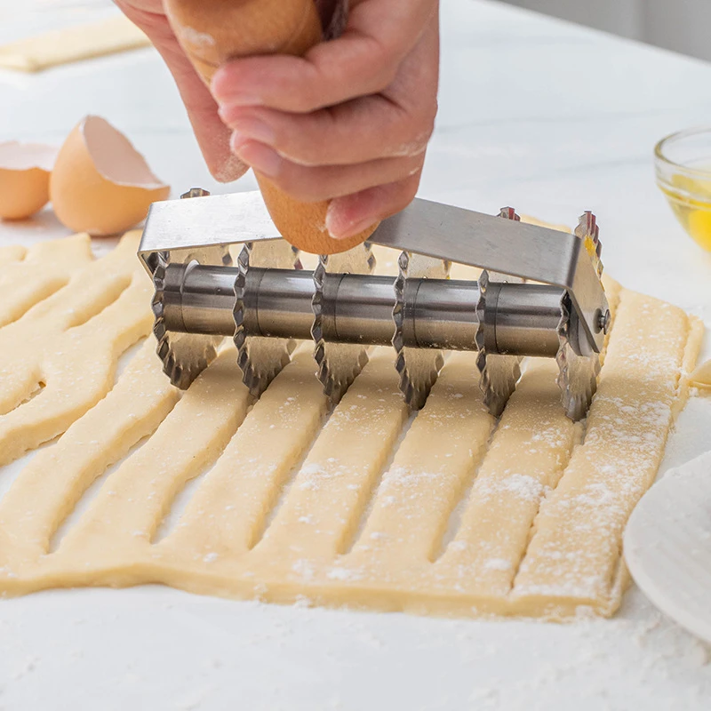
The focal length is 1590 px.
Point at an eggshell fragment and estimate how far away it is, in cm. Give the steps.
Position in the image: (101, 180)
Opposite edges: (75, 126), (125, 229)
Size in the image = √((125 - 75)² + (229 - 126)²) = 114 px
True size ≈ 4.0 cm
Depth = focal length · true size / size in the image = 1590 · 4.0 / 114 = 55.8 cm
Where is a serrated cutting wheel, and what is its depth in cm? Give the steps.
Position in the image: (495, 363)
Opposite edges: (495, 415), (502, 207)
Size in the image = √((502 - 495)² + (415 - 207)²) = 208 px
True size ≈ 5.5 cm
Depth = focal length · true size / size in the image = 1590 · 5.5 / 208 = 42.0 cm
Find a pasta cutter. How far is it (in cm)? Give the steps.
Position in the image: (373, 306)
Opposite edges: (153, 281), (608, 313)
Size in the image = √((608 - 153)² + (313 - 281)²) = 456 px
True size ≈ 12.1 cm
Depth = focal length · true size / size in the image = 1590 · 12.1 / 456 = 42.2 cm
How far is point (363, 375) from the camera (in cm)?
44.3
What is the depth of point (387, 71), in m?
0.317
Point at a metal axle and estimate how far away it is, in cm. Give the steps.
Position in the image: (366, 307)
Opposite edges: (163, 297), (558, 322)
Size in the image = √((558 - 163)² + (322 - 297)²) = 396 px
True size ≈ 10.6 cm
Depth = focal length · true size / size in the image = 1590 · 10.6 / 396 = 42.6 cm
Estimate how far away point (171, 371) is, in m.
0.438
